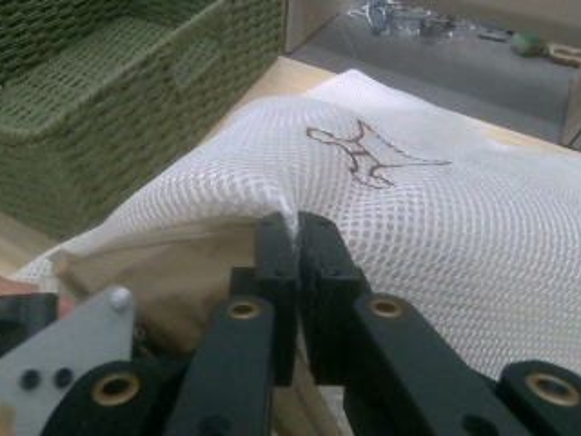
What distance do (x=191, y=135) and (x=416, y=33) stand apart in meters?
2.100

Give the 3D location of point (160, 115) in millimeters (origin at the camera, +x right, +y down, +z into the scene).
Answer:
(-111, -88, 329)

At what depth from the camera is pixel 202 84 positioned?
1.219 ft

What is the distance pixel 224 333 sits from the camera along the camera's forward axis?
6.3cm

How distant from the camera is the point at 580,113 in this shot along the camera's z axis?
1621 millimetres

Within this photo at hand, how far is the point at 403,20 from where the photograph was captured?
2096mm

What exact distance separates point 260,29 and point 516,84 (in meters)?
1.878

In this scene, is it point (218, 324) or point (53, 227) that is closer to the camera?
point (218, 324)

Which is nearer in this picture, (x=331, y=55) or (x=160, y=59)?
(x=160, y=59)

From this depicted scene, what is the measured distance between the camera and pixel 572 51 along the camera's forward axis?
2.029m

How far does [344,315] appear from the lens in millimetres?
78

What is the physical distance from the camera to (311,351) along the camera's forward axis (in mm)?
82

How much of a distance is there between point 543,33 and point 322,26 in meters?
1.027

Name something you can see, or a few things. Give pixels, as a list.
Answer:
- white mesh bag [452,246]

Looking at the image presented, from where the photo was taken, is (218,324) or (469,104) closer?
(218,324)

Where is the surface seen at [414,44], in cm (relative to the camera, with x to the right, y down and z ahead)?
(63.0, -88.8, 207.4)

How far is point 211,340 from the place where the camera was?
61mm

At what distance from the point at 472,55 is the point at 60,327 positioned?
235.1cm
